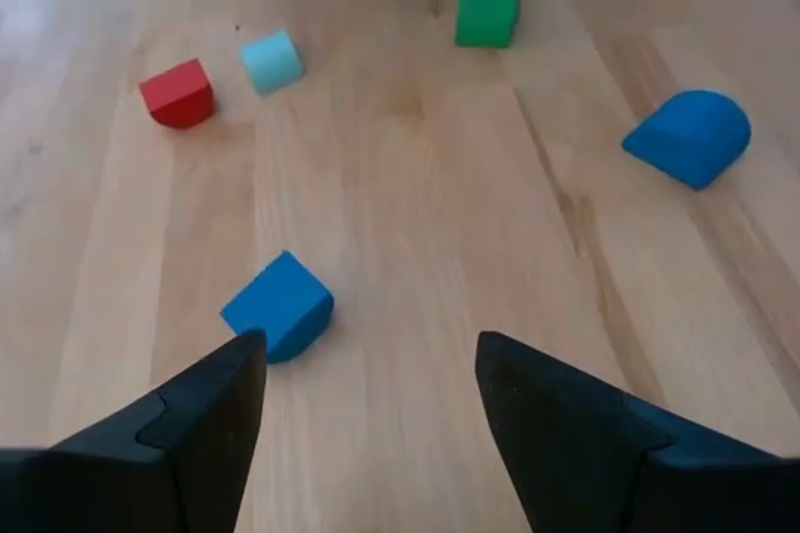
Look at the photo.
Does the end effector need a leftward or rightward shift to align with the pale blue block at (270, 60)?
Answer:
Hmm, left.
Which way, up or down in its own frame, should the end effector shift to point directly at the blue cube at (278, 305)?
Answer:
Move the gripper down.
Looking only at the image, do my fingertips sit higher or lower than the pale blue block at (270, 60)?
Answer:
The fingertips are lower in the image.
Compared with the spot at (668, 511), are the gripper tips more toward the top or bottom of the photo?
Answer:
The gripper tips are closer to the top edge than the spot at (668, 511).
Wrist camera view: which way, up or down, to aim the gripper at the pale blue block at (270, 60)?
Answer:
Should be up.
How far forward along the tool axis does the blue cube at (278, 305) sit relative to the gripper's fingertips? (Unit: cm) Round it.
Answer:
Looks like 8 centimeters.
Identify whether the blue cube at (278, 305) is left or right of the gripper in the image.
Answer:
Going by the photo, left.
